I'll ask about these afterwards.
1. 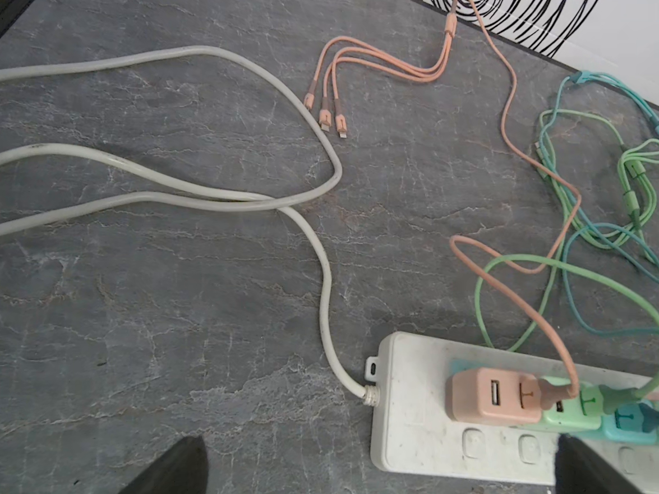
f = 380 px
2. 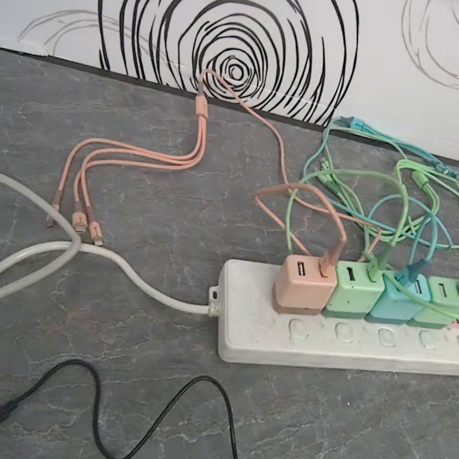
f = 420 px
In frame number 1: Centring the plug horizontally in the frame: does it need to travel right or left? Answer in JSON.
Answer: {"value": "left"}
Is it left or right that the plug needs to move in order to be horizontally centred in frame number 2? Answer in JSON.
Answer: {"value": "left"}
